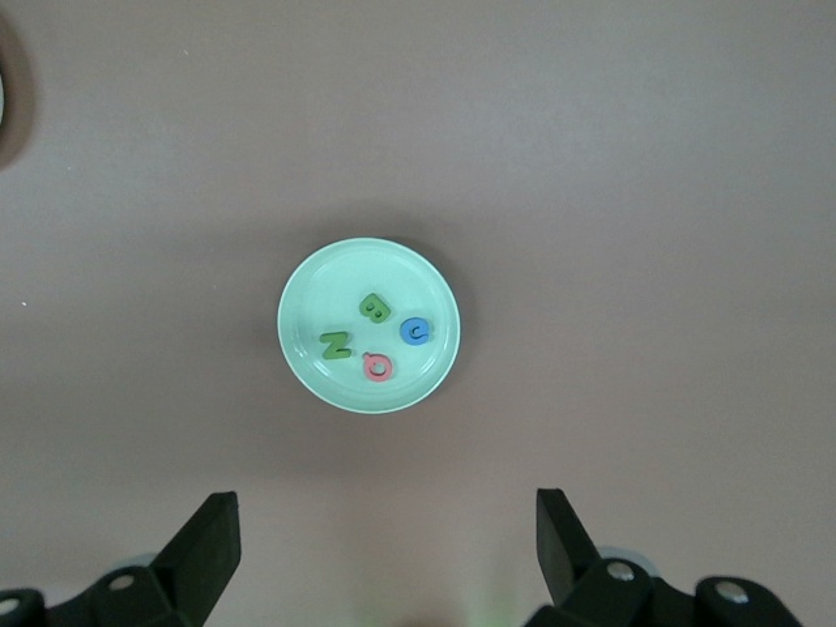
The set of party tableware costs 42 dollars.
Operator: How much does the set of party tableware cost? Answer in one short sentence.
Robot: The set of party tableware costs 42 dollars.
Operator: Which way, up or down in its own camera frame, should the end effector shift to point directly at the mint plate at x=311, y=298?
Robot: Up.
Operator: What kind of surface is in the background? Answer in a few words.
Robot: A plain, smooth greyish surface
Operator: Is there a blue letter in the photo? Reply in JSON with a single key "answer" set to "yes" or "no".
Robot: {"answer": "yes"}
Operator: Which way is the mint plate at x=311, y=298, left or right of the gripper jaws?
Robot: Left.
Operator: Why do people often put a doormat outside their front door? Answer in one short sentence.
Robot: It lets people wipe dirt off their shoes before going inside.
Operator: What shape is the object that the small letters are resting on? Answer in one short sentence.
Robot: It is round.
